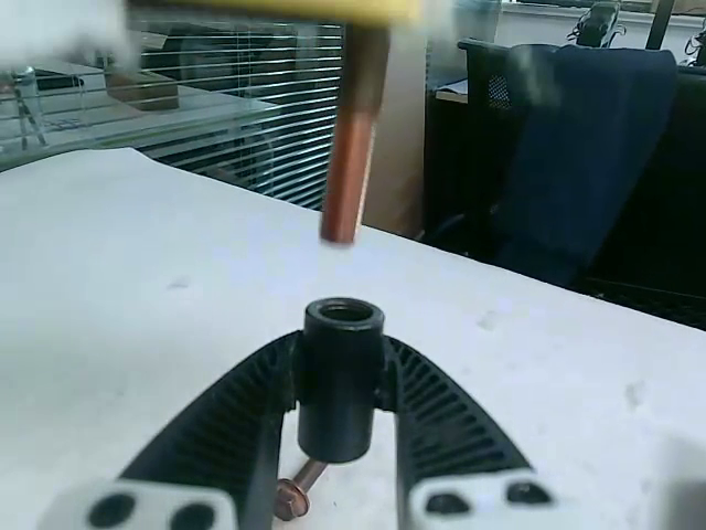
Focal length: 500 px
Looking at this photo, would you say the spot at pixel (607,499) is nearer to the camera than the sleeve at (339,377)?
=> no
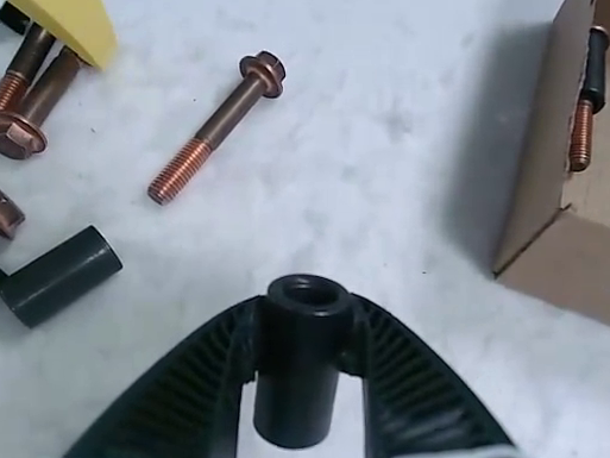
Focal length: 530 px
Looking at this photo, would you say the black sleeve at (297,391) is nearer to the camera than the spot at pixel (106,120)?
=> yes
